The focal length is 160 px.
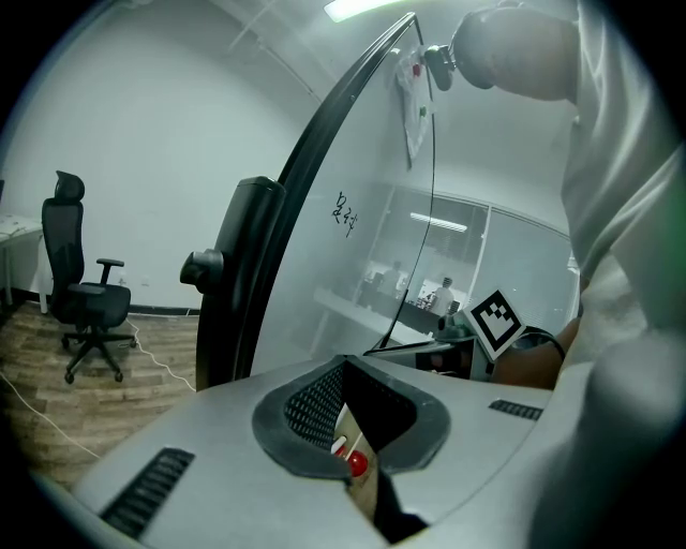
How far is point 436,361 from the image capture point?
154 mm

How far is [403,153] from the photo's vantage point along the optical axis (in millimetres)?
242

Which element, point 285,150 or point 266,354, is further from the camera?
point 285,150

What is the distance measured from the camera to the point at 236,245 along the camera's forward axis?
0.074 metres

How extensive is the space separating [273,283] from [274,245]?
0.094ft

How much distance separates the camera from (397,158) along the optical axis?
0.735ft

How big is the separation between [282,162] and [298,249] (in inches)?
89.45

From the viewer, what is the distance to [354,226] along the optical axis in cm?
18.4

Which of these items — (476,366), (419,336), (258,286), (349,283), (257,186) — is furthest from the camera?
(419,336)

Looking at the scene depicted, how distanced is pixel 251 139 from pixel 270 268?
7.129 feet

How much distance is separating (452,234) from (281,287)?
202.7cm

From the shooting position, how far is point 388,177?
8.66 inches

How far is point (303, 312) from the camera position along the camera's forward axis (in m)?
0.159

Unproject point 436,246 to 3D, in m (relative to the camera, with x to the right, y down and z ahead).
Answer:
(1.081, -0.340, 1.683)

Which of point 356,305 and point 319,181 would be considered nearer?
point 319,181

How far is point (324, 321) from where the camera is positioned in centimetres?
20.4

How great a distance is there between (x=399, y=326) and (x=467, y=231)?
133.4cm

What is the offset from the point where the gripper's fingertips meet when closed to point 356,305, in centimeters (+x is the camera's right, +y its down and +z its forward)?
(1.8, 0.0, 18.1)

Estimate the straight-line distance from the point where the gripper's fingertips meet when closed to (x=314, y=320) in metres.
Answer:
0.082

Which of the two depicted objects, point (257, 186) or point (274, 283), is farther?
point (274, 283)

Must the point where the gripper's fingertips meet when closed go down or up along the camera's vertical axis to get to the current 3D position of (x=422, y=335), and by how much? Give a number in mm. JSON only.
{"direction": "down", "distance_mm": 591}

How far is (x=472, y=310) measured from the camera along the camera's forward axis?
5.68 inches

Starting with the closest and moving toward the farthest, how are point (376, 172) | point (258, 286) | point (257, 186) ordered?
point (257, 186)
point (258, 286)
point (376, 172)

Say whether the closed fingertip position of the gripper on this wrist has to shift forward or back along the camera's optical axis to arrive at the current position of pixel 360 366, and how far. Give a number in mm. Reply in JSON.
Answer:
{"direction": "back", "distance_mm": 20}

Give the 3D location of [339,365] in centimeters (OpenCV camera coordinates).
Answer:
(-0.2, 5.6, 9.4)

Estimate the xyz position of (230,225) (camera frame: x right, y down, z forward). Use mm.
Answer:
(-60, -27, 75)
